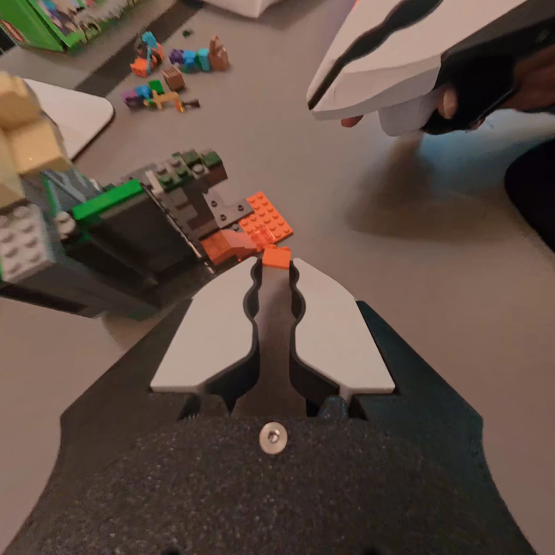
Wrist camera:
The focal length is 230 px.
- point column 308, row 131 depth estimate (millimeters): 226
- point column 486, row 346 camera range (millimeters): 147
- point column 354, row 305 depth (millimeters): 92
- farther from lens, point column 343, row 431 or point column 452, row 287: point column 452, row 287
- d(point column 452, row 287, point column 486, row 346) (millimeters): 41
